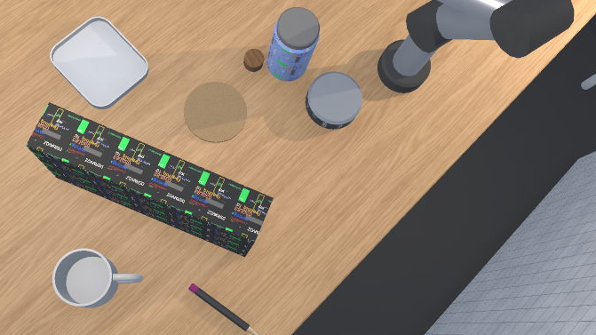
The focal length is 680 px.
Which is nearer to the camera, would you say: the surface at (479,246) or the cylinder at (253,59)?
Answer: the cylinder at (253,59)
Which is nearer to the camera, would you say: the jar at (292,43) or the surface at (487,51)?
Answer: the jar at (292,43)
distance camera the pencil at (222,309)
[cm]
Answer: 96.7 cm
Looking at this photo, what's the depth of the tray at (99,62) (cm)?
Answer: 103.1 cm
Find out if the surface at (99,82) is farther than 200 cm from the camera
Write 1 for yes and 0 for no.
Answer: 0
